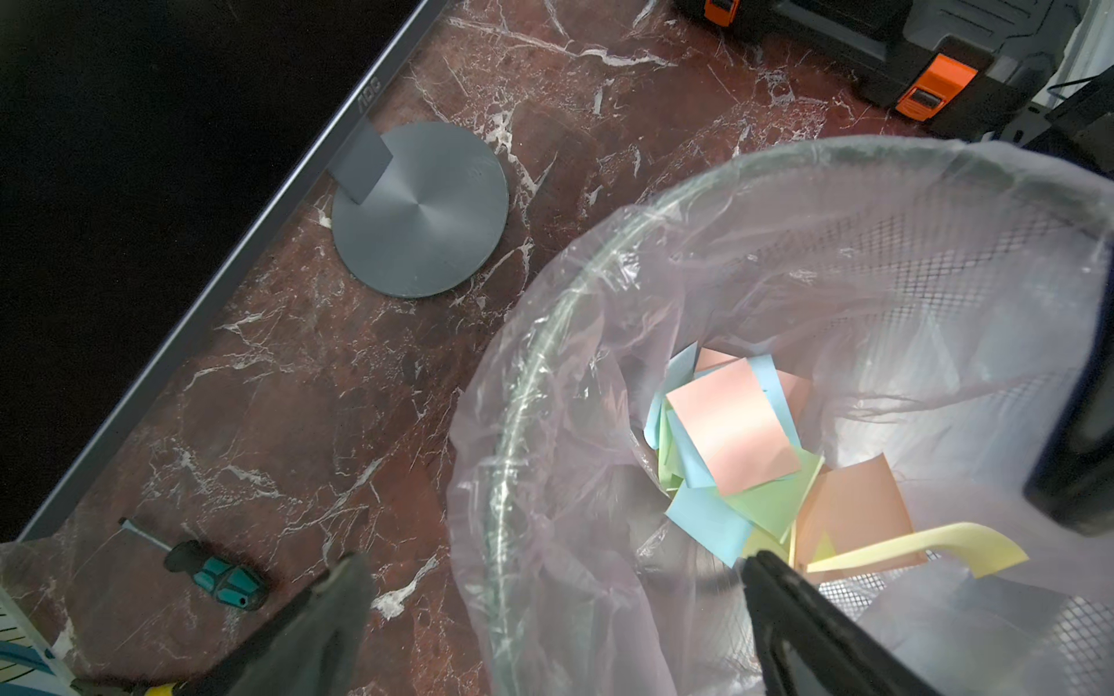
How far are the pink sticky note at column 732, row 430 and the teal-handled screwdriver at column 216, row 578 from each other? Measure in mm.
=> 455 mm.
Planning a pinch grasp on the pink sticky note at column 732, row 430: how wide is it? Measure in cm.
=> 5.4 cm.
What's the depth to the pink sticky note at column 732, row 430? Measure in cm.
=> 26.1 cm.
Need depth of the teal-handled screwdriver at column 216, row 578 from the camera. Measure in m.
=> 0.349 m.
